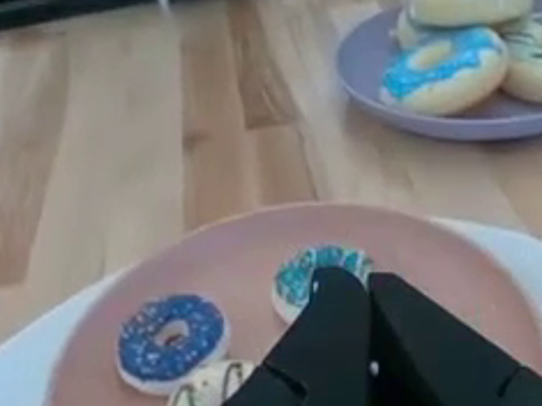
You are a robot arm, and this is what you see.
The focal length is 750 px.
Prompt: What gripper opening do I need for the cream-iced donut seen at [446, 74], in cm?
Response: 7.0 centimetres.

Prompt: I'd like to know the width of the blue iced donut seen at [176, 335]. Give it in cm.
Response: 4.8 centimetres.

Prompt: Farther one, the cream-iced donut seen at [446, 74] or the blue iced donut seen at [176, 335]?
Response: The cream-iced donut.

